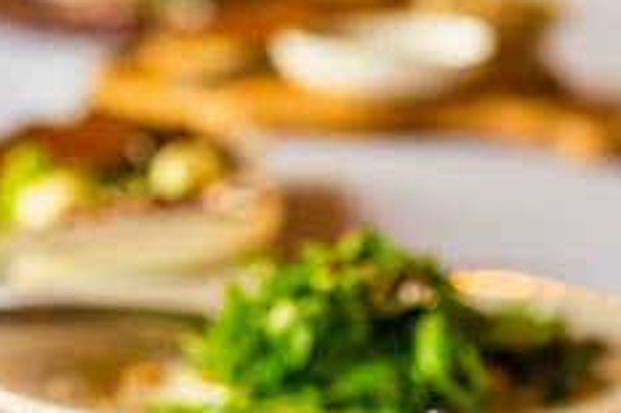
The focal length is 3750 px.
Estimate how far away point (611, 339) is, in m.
1.491
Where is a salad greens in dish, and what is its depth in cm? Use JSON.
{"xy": [366, 350], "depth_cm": 138.1}
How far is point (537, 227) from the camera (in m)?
1.800
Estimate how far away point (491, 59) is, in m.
2.065
